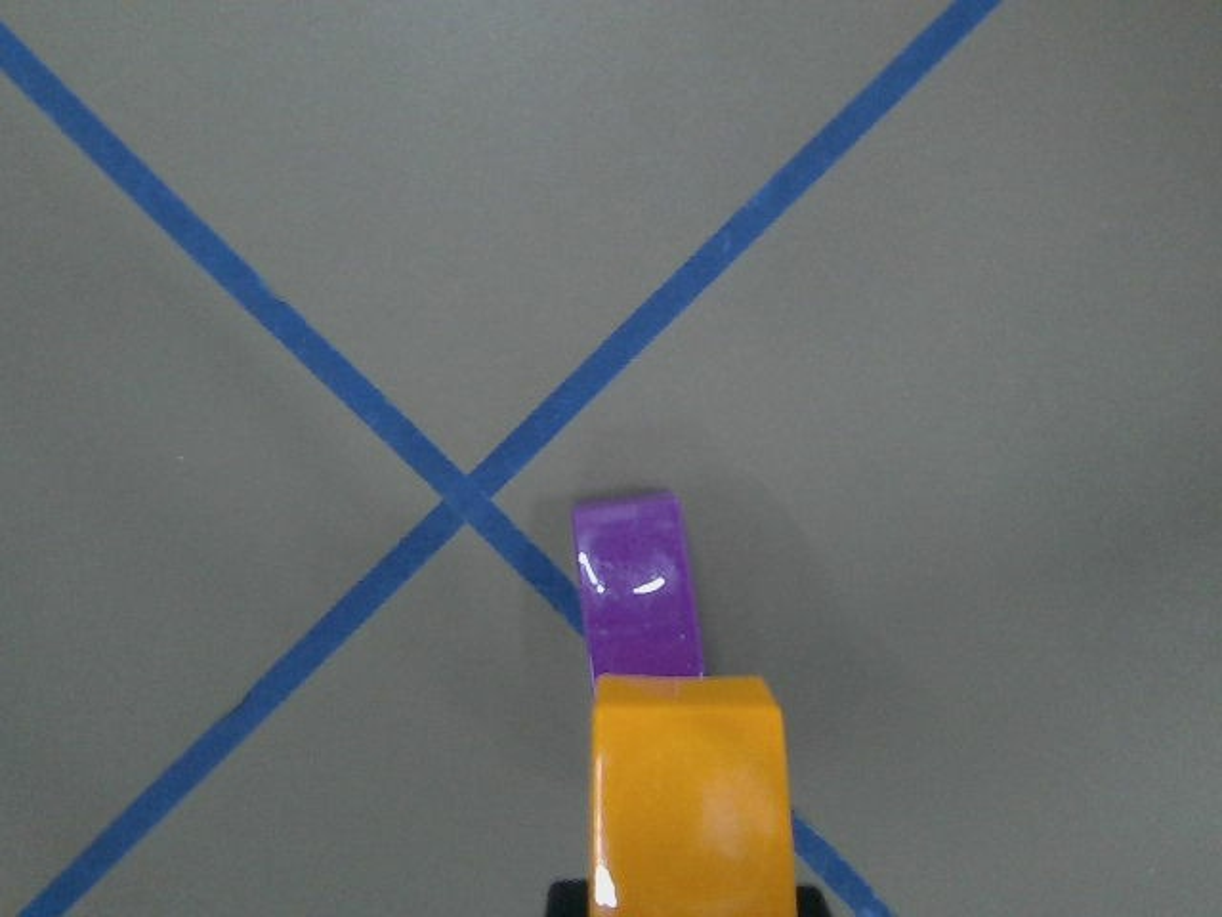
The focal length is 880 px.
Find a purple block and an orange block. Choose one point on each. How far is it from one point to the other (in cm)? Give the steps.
Purple block: at (631, 543), depth ≈ 24.8 cm
Orange block: at (690, 782), depth ≈ 14.1 cm
Difference in the image plane ≈ 2.8 cm
Depth difference = 24.8 − 14.1 = 10.7 cm
Straight-line distance = √(difference in the image plane² + depth difference²) = √(2.8² + 10.7²) = 11.1 cm
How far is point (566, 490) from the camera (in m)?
0.268
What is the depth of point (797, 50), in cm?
26.0
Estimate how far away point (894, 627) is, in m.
0.275
